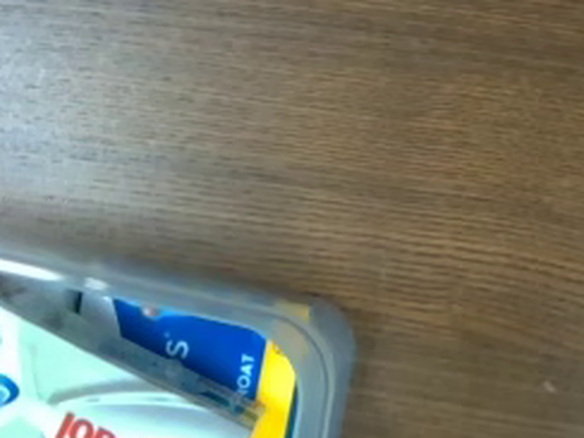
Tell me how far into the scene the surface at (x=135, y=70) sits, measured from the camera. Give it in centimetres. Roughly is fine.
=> 32
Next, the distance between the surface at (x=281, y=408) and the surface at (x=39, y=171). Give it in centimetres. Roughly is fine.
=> 14
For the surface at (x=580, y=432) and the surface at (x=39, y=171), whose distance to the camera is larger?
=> surface at (x=39, y=171)
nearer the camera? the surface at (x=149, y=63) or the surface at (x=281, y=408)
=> surface at (x=281, y=408)
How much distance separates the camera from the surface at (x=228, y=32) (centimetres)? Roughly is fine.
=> 31
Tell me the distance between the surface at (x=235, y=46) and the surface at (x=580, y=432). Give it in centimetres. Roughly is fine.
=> 19
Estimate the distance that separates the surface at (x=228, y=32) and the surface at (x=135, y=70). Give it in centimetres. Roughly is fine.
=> 4
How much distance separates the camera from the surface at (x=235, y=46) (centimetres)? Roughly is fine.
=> 31
